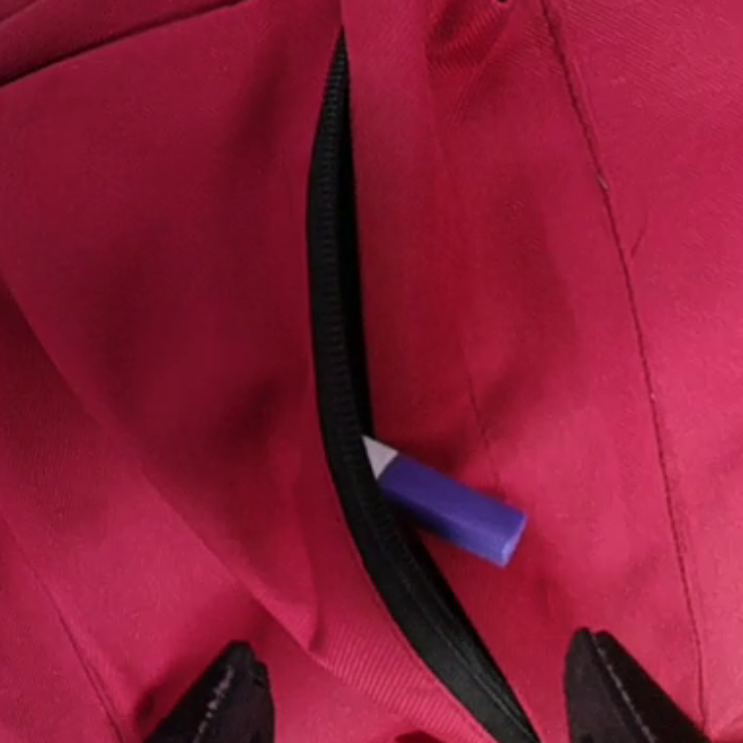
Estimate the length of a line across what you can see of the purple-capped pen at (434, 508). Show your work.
Physical size ≈ 1.1 cm
Edge pixels: (426, 527), (449, 477)
Size in pixels = sqrt((449 - 426)^2 + (527 - 477)^2) = 55 px
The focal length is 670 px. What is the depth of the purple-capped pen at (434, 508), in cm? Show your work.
Depth = focal length * physical size / size in pixels = 670 * 1.1 / 55 = 13.4 cm
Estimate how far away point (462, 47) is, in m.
0.135
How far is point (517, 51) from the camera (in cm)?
14.5
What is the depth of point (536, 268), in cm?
15.1
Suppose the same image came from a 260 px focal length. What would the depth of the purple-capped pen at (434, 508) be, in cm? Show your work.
Depth = focal length * physical size / size in pixels = 260 * 1.1 / 55 = 5.2 cm
